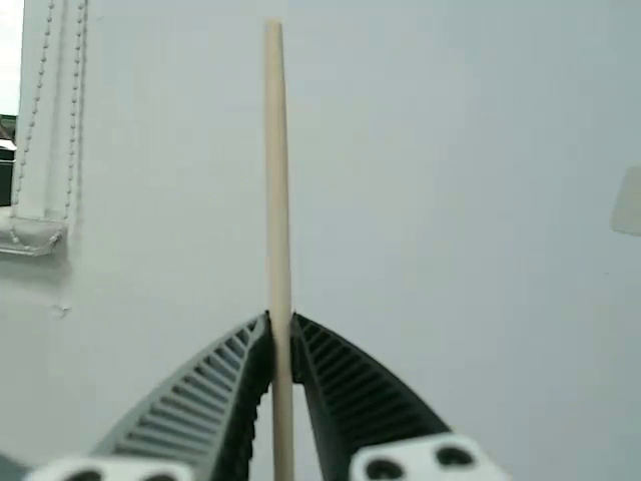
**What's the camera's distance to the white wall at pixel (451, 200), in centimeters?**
Approx. 42.5cm.

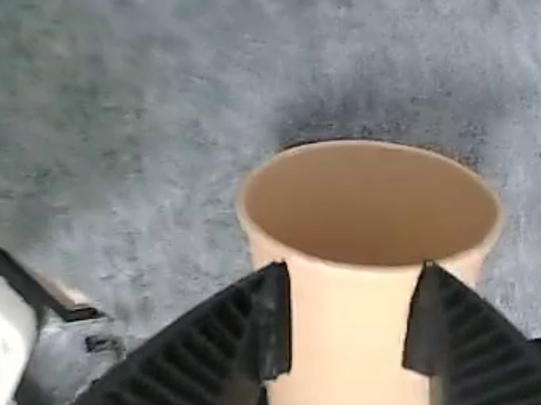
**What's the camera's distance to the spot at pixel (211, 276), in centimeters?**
Approx. 25.1cm.

